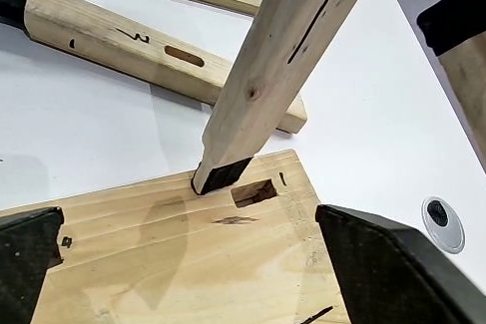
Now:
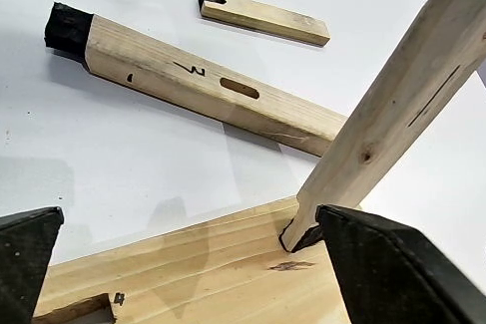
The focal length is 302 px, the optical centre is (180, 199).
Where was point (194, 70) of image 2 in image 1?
[137, 37]
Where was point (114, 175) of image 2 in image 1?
[60, 139]
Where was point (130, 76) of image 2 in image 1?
[72, 42]
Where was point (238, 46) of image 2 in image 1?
[186, 17]
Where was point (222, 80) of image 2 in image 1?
[166, 48]
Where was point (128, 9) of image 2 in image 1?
out of view
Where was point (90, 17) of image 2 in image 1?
out of view
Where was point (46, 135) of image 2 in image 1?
out of view
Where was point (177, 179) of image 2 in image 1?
[125, 144]
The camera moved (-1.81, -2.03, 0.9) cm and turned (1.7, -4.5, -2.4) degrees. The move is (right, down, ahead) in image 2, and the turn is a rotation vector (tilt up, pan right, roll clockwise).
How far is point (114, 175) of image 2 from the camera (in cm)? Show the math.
Match in image 1: (60, 139)
Lens distortion: small
With the camera's turn undone = (60, 139) rotated by (-1.7, 4.5, 2.4) degrees = (90, 145)
Shift in y = 145 - 175 = -30 px
Pixels from centre = 145 - 199 = -54 px
Depth = (focal length * move down - pixels from centre * move ahead) / shift = (302 * (-2.03) - (-54) * 0.9) / (-30) = (-613.06 - (-48.6)) / (-30) = -564.46 / (-30) = 18.8 cm
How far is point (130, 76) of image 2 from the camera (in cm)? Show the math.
Match in image 1: (72, 42)
Lens distortion: small
With the camera's turn undone = (72, 42) rotated by (-1.7, 4.5, 2.4) degrees = (106, 53)
Shift in x = 106 - 130 = -24 px
Pixels from centre = 106 - 180 = -74 px
Depth = (focal length * move right - pixels from centre * move ahead) / shift = (302 * (-1.81) - (-74) * 0.9) / (-24) = (-546.62 - (-66.6)) / (-24) = -480.02 / (-24) = 20.0 cm
